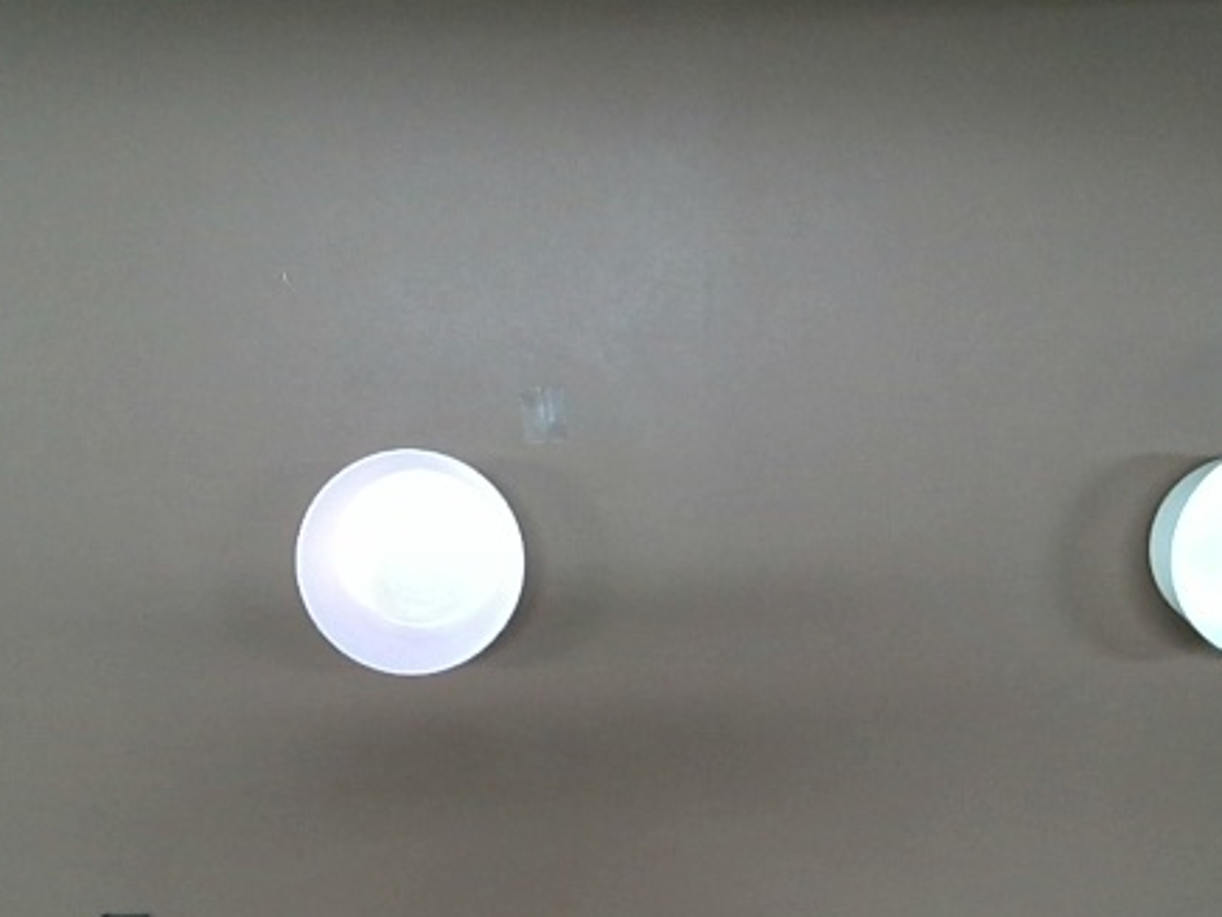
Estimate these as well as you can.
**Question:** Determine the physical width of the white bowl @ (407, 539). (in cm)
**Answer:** 12.1 cm.

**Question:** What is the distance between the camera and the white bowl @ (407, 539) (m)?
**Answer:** 0.605 m.

